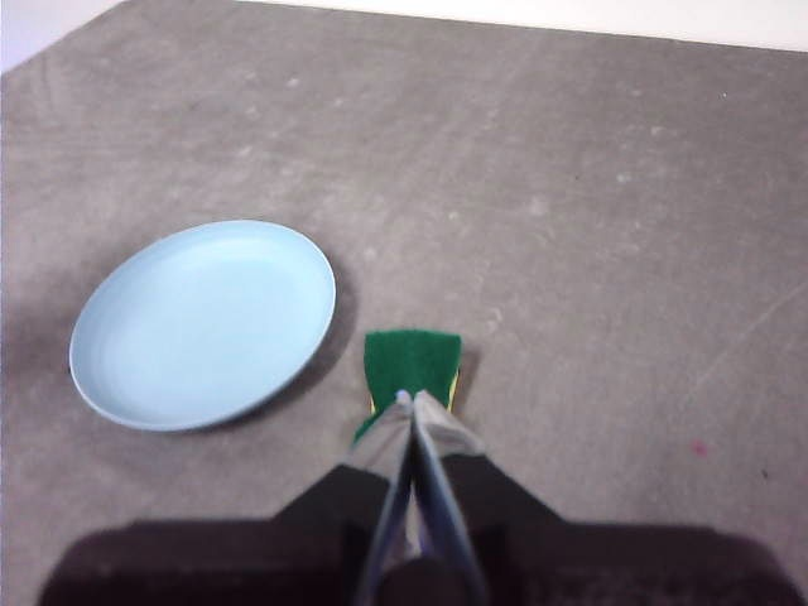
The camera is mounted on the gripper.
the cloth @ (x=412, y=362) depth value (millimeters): 376
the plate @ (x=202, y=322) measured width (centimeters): 19.5
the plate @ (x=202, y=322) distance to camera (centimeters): 45.0
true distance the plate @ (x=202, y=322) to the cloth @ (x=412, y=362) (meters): 0.183
